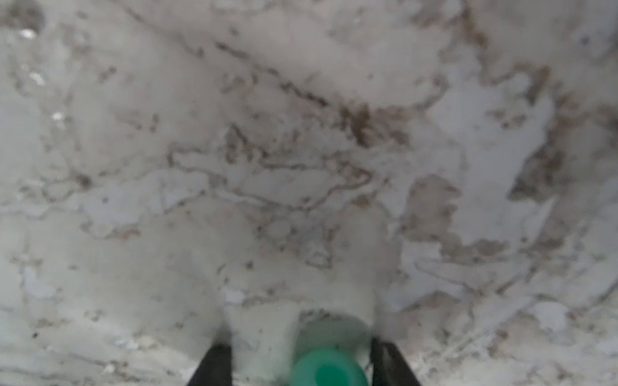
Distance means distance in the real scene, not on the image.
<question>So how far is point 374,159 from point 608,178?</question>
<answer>Approximately 0.04 m.</answer>
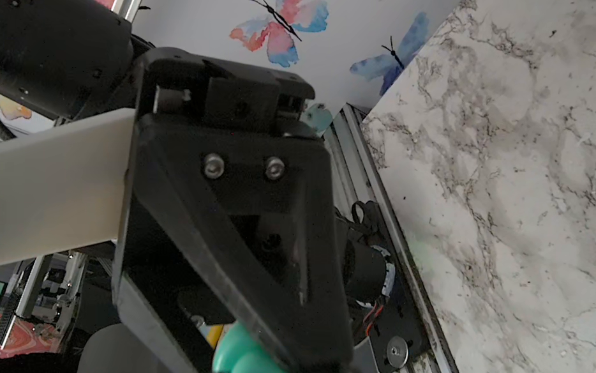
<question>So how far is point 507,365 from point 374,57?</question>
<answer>Approximately 0.46 m.</answer>
